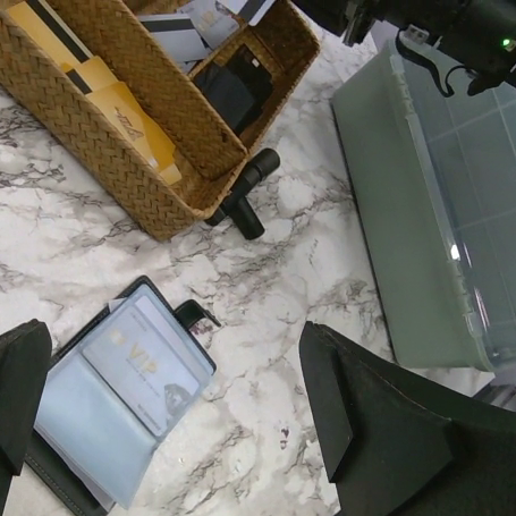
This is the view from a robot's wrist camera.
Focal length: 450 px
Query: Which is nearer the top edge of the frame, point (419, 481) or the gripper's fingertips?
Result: The gripper's fingertips.
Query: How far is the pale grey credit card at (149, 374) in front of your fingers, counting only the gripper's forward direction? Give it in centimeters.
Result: 7.6 cm.
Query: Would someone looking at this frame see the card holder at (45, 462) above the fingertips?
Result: No.
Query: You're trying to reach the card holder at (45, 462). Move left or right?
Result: Left.
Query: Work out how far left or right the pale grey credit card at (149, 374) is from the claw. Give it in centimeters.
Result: Left 2.7 cm.
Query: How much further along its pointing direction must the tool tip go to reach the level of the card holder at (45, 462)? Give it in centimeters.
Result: 1.0 cm.
